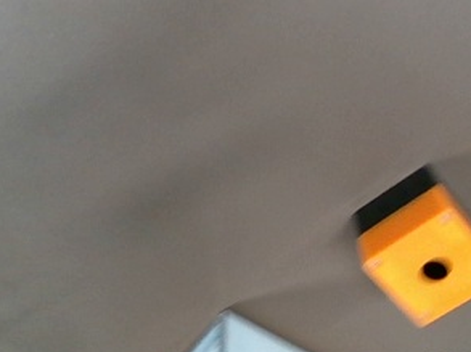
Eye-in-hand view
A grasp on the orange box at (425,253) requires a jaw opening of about 7.8 cm.
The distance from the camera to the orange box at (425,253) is 43.1 cm.
